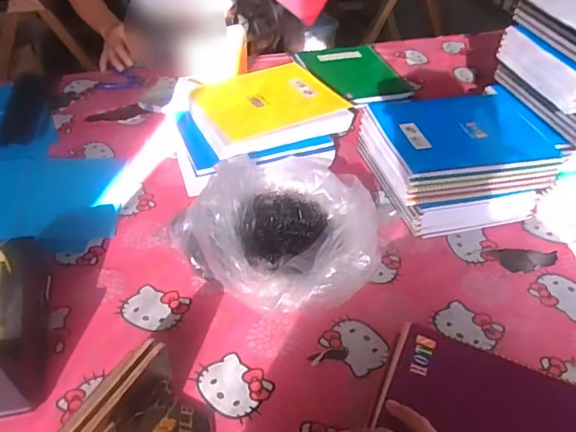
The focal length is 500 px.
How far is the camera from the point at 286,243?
2.384 ft

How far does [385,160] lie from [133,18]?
615 millimetres

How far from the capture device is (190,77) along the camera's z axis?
1.140m

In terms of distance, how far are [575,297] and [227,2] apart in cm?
99.2

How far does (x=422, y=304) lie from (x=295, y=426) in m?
0.254

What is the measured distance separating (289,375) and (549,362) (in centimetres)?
33.1

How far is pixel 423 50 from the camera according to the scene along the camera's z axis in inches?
52.93

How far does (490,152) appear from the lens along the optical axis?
0.793 meters

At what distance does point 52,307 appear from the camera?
66.2 centimetres

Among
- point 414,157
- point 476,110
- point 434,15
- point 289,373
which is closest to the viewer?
point 289,373

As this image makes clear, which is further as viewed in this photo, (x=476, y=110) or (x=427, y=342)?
(x=476, y=110)

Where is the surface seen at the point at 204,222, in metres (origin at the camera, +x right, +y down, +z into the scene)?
(-0.119, 0.009, 0.697)

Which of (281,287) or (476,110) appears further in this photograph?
(476,110)

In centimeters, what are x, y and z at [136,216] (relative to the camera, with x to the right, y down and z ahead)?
(-25.1, 0.1, 81.4)

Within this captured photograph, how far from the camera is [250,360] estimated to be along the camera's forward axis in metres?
0.620

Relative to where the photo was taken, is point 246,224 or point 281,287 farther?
point 246,224

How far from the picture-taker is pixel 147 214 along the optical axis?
2.686 feet

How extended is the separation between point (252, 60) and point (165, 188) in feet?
1.841

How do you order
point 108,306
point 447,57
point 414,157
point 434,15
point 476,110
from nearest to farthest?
point 108,306, point 414,157, point 476,110, point 447,57, point 434,15

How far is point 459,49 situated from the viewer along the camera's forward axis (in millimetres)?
1381

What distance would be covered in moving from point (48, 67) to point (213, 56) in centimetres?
153.7

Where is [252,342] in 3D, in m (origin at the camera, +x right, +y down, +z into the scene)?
(-0.046, 0.163, 0.639)

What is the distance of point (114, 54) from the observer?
1.033 meters
